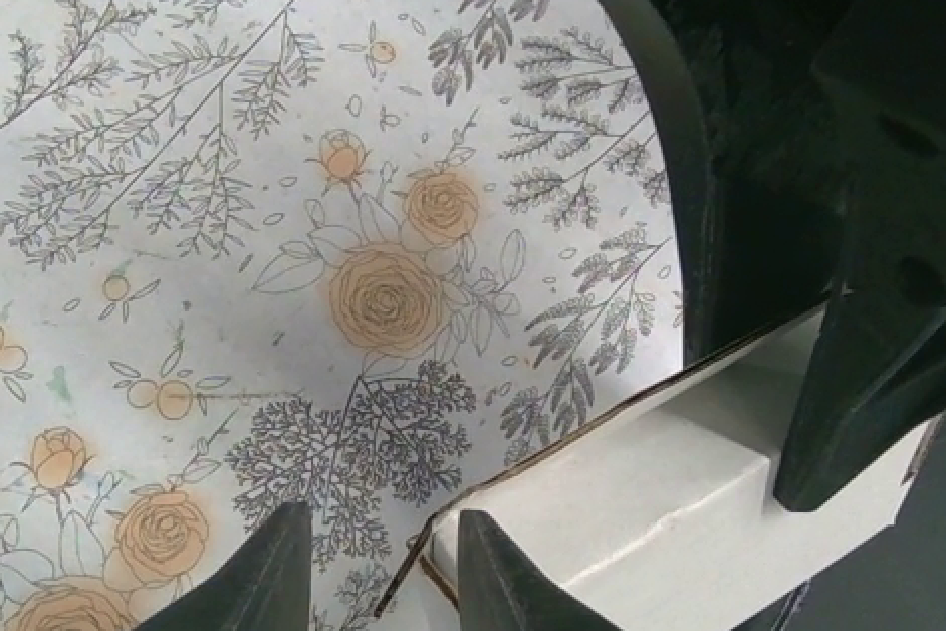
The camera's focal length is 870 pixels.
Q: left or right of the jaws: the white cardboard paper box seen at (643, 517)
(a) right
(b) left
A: a
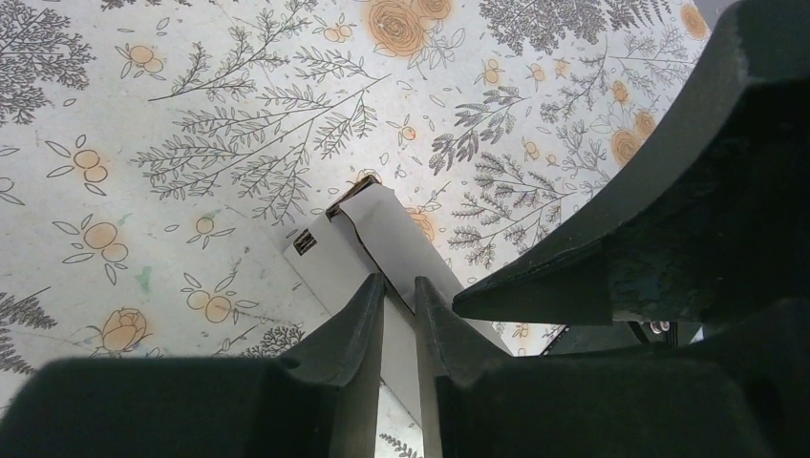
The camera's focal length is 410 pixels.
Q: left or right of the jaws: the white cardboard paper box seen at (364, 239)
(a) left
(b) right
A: a
